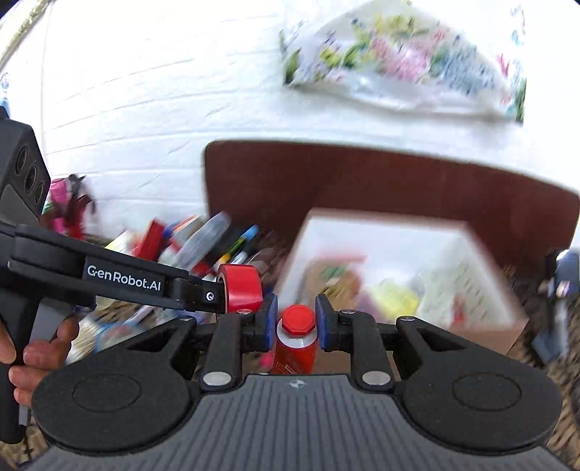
> How far away does point [123, 79] sit from the point where this was shot, in cm? A rough figure will do.
45 centimetres
> Quick one: point [436, 274] nearer the lens than point [144, 207]? (yes/no)
yes
> Which has the larger distance to the camera, point [110, 194] or point [497, 124]?
point [110, 194]
> Give me the range from the camera to point [415, 235]. I need it in cm. A rough figure will do.
47 centimetres
> What depth does the camera see point [81, 139] at, in cm? A rough figure will do.
52 centimetres
